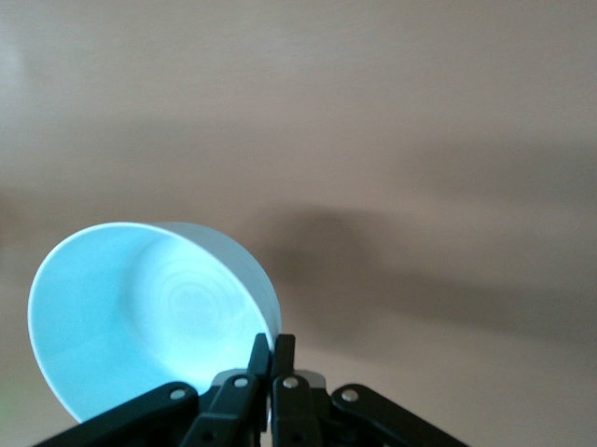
**Estimate the camera's range to the point at (362, 321).**
268 mm

**Looking at this photo, what's the depth of the point at (16, 138)?**
320 mm

**is the point at (566, 250) nearer to camera compared to the point at (113, 182)**
yes

**Where along the depth axis is the blue bowl at (149, 307), counting from the camera?**
193 mm

